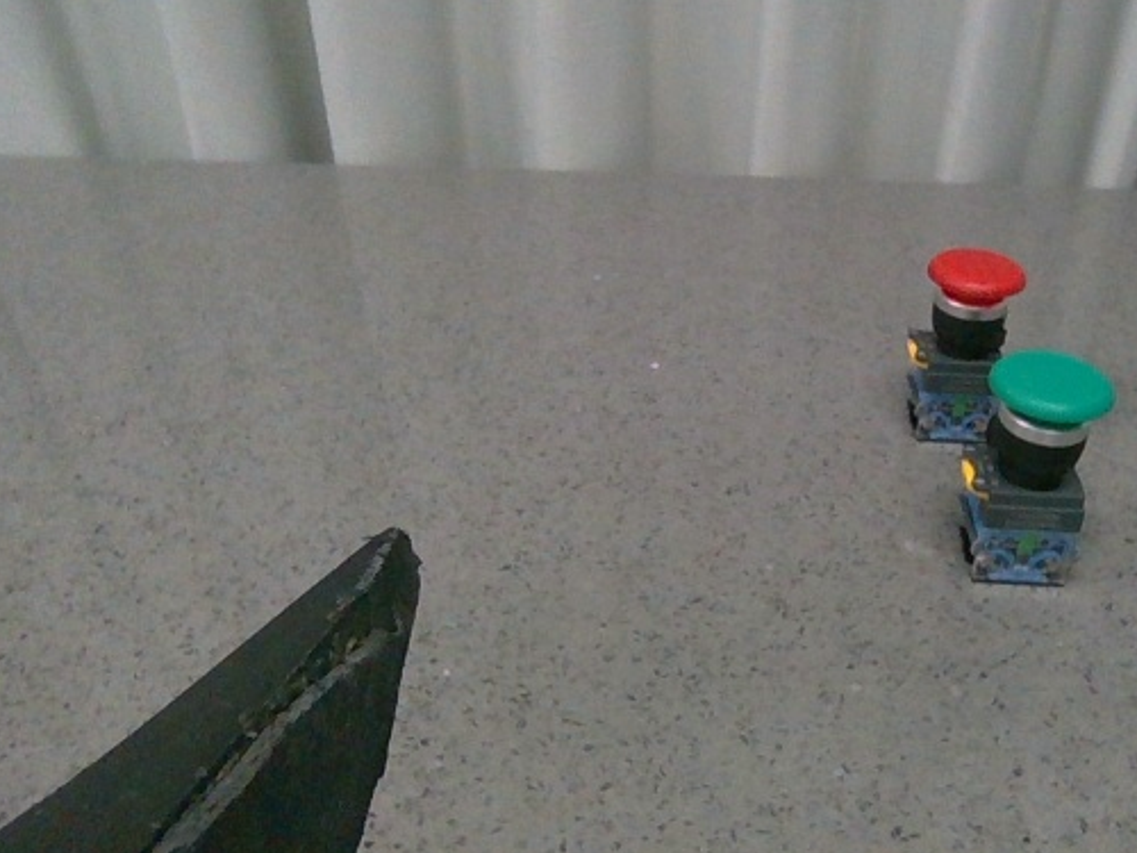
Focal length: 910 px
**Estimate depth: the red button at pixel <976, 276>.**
35.0 centimeters.

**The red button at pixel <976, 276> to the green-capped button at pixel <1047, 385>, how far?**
8.8 centimeters.

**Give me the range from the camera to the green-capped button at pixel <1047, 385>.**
27.0 centimeters.

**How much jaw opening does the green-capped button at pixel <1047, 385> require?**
3.5 centimeters.

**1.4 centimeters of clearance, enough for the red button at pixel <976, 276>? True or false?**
False.

